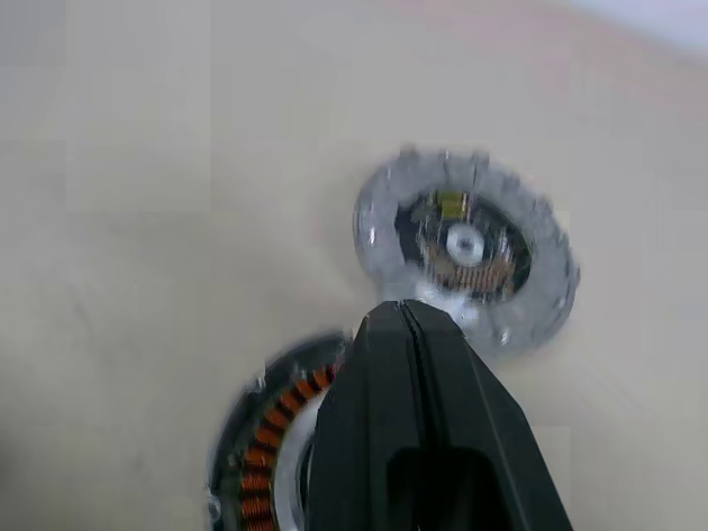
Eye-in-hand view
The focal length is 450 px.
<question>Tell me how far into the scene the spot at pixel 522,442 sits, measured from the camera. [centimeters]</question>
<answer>6 cm</answer>
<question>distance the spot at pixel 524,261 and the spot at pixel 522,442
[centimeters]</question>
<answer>13 cm</answer>
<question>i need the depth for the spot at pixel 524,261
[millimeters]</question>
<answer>181 mm</answer>
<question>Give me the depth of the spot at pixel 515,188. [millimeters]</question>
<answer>198 mm</answer>
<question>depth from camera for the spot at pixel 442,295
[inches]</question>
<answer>6 in</answer>
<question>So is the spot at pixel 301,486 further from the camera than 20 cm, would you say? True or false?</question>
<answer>False</answer>
